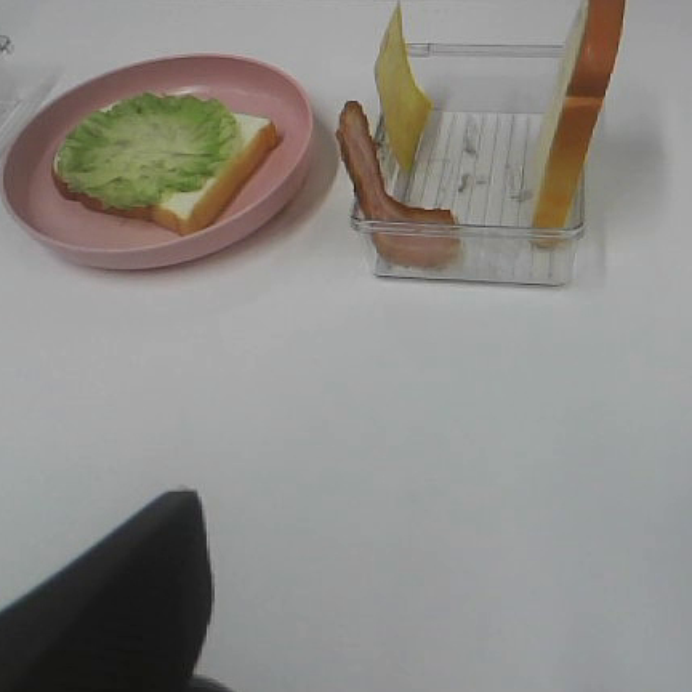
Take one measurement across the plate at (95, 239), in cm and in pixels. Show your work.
True span ≈ 20.1 cm
Opposite edges: (8, 208), (312, 117)
Span in pixels = √((312 - 8)² + (208 - 117)²) = 317 px
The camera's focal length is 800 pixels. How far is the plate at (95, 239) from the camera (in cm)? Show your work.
Distance = focal length × true span / span in pixels = 800 × 20.1 / 317 = 50.7 cm
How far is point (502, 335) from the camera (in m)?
0.455
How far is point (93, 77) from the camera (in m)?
0.647
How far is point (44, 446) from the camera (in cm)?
42.3
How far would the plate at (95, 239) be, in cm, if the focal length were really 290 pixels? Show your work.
Distance = focal length × true span / span in pixels = 290 × 20.1 / 317 = 18.4 cm
